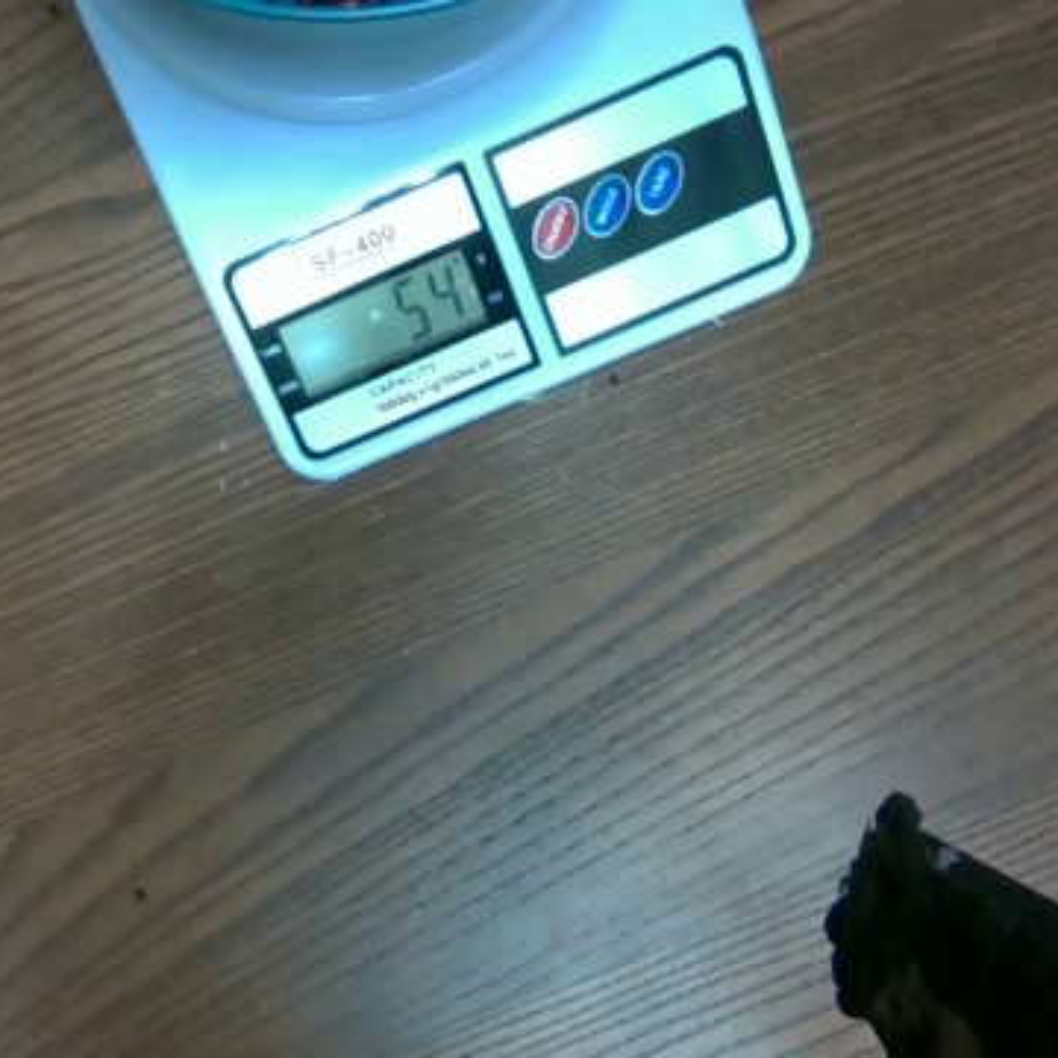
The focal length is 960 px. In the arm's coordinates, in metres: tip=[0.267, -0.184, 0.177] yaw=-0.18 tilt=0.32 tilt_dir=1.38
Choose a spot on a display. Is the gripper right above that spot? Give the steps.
Display: at (418, 307)
Spot straight below the gripper: (406, 558)
Gap right in the image ≈ 0.002 m
Gap up in the image ≈ 0.071 m
Image right, in the arm's axes = (cos(yaw), sin(yaw)) = (cos(-0.18), sin(-0.18)) = (0.984, -0.179)
Image up, in the arm's axes = (-sin(yaw), cos(yaw)) = (0.179, 0.984)
Move = gap right × image right + gap up × image up = 0.002 × (0.984, -0.179) + 0.071 × (0.179, 0.984) = (0.015, 0.070) m
New position = tip + move = (0.267, -0.184) + (0.015, 0.070) = (0.282, -0.114) m
Distance to move = √(0.015² + 0.070²) = 0.072 m
Lined up (within 0.02 m)? 0.072 ≥ 0.02, so no
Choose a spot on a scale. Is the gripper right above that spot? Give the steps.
Scale: at (477, 180)
Spot straight below the gripper: (406, 558)
Gap right in the image ≈ 0.017 m
Gap up in the image ≈ 0.103 m
Image right, in the arm's axes = (cos(yaw), sin(yaw)) = (cos(-0.18), sin(-0.18)) = (0.984, -0.179)
Image up, in the arm's axes = (-sin(yaw), cos(yaw)) = (0.179, 0.984)
Move = gap right × image right + gap up × image up = 0.017 × (0.984, -0.179) + 0.103 × (0.179, 0.984) = (0.035, 0.098) m
New position = tip + move = (0.267, -0.184) + (0.035, 0.098) = (0.302, -0.086) m
Distance to move = √(0.035² + 0.098²) = 0.104 m
Lined up (within 0.02 m)? 0.104 ≥ 0.02, so no
